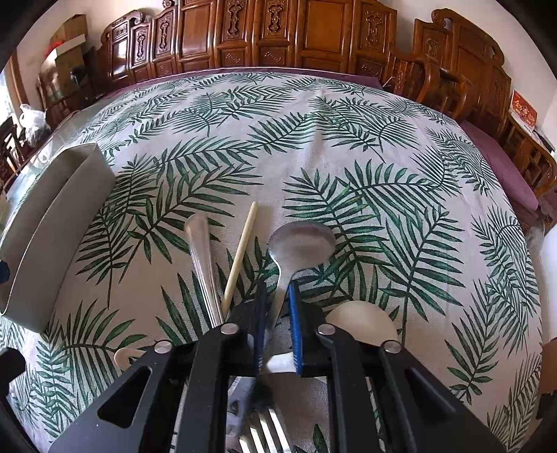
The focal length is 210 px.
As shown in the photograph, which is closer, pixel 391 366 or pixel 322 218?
pixel 391 366

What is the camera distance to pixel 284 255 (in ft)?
0.437

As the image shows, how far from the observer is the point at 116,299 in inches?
4.79

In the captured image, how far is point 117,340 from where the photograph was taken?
10.5 cm

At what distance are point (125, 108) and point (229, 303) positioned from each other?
522 mm

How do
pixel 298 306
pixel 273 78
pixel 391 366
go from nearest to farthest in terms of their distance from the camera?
pixel 391 366 → pixel 298 306 → pixel 273 78

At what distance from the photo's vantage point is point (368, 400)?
0.044 m

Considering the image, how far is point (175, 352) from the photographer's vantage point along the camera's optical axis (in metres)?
0.065

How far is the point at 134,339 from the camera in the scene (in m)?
0.108

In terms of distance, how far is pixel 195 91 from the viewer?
338mm

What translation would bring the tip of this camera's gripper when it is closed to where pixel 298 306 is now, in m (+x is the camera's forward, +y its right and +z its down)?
(-0.032, 0.009, -0.003)

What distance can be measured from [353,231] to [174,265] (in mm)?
133

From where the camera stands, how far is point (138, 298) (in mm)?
124

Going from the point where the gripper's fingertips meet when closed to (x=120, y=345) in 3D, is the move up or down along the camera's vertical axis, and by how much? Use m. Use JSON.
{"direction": "down", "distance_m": 0.039}

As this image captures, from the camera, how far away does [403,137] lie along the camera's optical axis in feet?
0.795

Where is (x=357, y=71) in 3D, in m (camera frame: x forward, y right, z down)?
(0.763, 0.390, -0.792)

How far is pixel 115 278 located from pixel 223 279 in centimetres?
9.1

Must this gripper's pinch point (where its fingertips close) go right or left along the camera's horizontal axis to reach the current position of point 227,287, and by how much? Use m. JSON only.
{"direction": "left", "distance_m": 0.032}

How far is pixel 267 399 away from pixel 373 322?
7.2 cm

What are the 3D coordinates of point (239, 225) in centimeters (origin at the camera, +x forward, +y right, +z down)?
(15.7, -2.8, -0.7)

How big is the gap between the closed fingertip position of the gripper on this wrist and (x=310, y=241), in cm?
3.9

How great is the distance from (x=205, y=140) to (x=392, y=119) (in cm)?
28.8

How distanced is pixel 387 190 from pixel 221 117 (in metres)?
0.231

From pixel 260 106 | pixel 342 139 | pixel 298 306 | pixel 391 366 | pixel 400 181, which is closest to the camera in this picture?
pixel 391 366

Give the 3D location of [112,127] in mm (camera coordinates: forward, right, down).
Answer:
(290, -327, -215)

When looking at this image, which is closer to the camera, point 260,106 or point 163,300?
point 163,300
